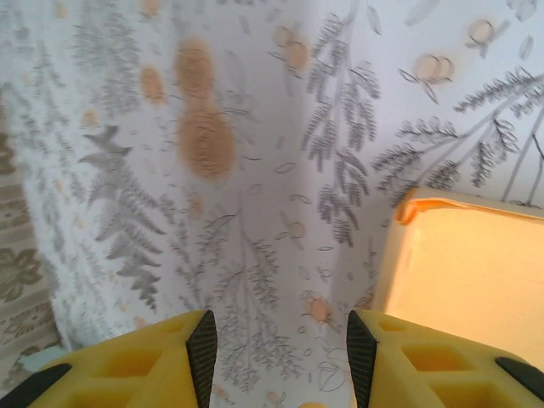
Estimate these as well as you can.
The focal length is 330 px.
What is the distance between pixel (123, 211) and the box seen at (463, 263), measured point to point? Give it in inches. Just the number. 9.5
Find the distance between pixel (303, 151) and the camera. Give it in inches. Just the number. 6.7
Estimate depth: pixel (123, 211). Give it in inches. Just the number. 10.6
Pixel (219, 110) further away than the box seen at (463, 263)? (Y/N) Y
Less than 3 inches from the camera: is that where pixel (427, 308) is? (Y/N) N
Say how much deeper pixel (229, 277) sits than pixel (344, 185). Give it in inches. Just the number. 2.4
How far is pixel (303, 151) to pixel (229, 277)? Give it in inches. Just the number. 4.1
